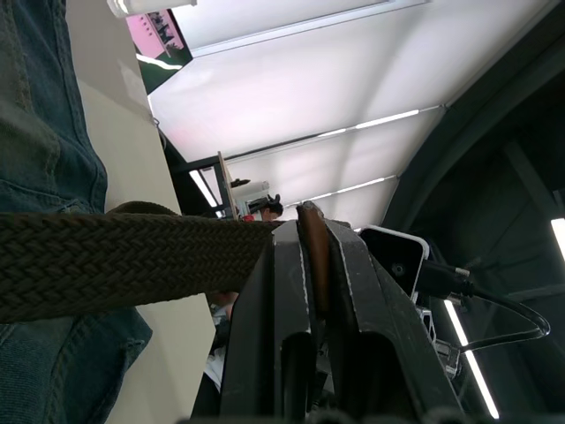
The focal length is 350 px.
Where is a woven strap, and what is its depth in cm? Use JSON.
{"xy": [65, 264], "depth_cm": 9.7}
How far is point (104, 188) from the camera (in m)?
0.316
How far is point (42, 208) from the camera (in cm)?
22.2
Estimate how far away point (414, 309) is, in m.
0.066
